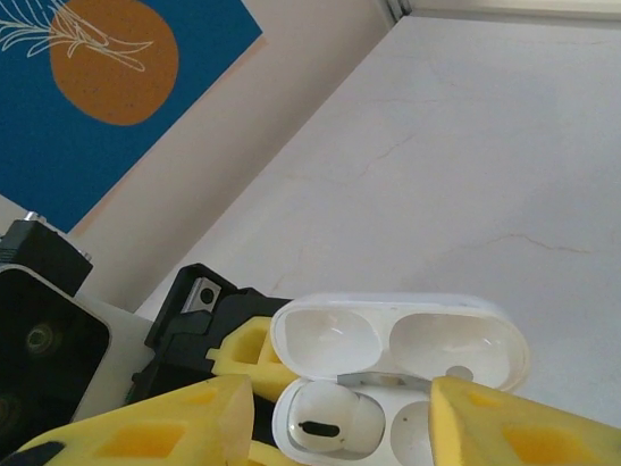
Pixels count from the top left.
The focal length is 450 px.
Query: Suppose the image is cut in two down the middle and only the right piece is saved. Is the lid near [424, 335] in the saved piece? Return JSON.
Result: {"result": "yes"}
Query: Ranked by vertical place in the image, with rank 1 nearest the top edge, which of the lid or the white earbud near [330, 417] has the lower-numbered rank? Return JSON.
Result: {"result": "the lid"}
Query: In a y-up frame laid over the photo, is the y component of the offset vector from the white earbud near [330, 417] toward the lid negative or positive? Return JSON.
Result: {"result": "positive"}
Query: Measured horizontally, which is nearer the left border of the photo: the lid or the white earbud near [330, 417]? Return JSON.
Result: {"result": "the white earbud"}
